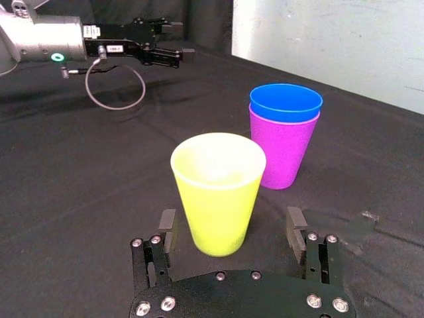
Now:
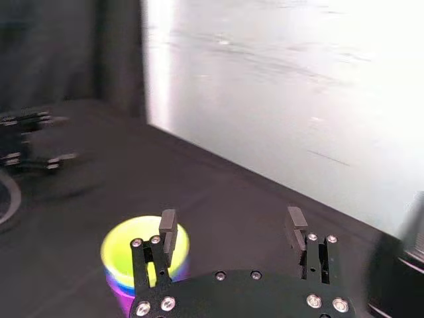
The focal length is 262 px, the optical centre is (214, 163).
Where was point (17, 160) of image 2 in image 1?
[148, 48]
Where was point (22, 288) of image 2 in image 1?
[157, 151]
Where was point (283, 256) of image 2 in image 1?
[397, 152]
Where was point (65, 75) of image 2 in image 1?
[161, 15]
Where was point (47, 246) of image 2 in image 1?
[170, 129]
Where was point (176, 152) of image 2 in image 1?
[270, 75]
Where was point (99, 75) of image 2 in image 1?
[189, 16]
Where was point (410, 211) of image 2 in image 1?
out of view
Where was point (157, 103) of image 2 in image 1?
[238, 50]
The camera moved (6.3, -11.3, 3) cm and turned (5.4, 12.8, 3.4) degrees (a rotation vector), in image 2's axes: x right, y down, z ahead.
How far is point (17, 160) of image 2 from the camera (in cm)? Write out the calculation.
Same point in image 1: (148, 48)
Lens distortion: small
With the camera's turn undone = (148, 48) rotated by (-5.4, -12.8, -3.4) degrees = (78, 74)
Disparity in y = 74 - 160 = -86 px
Pixels from centre = 74 - 163 = -89 px
Depth = (focal length · move down - pixels from centre · move ahead) / disparity = (262 · (-11.3) - (-89) · 3) / (-86) = (-2960.6 - (-267)) / (-86) = -2693.6 / (-86) = 31.3 cm
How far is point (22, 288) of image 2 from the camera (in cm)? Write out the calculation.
Same point in image 1: (157, 151)
Lens distortion: small
With the camera's turn undone = (157, 151) rotated by (-5.4, -12.8, -3.4) degrees = (91, 181)
Disparity in y = 181 - 288 = -107 px
Pixels from centre = 181 - 163 = 18 px
Depth = (focal length · move down - pixels from centre · move ahead) / disparity = (262 · (-11.3) - 18 · 3) / (-107) = (-2960.6 - 54) / (-107) = -3014.6 / (-107) = 28.2 cm
